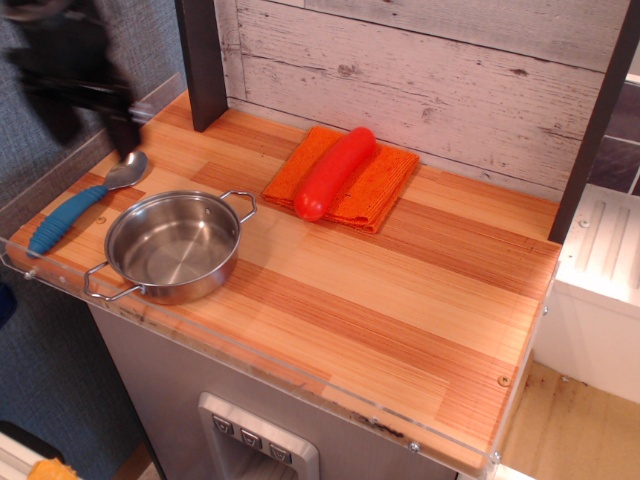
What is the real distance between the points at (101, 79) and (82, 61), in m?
0.018
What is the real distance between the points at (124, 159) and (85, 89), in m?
0.051
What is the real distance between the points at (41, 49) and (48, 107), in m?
0.056
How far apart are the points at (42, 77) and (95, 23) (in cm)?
6.2
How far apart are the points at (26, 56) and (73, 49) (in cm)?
5.4
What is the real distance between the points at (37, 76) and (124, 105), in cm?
7.3
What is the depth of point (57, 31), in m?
0.355
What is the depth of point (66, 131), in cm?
43.6
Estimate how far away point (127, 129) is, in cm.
39.2
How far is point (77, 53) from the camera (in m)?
0.372
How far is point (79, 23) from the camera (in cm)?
36.7
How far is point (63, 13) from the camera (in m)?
0.348
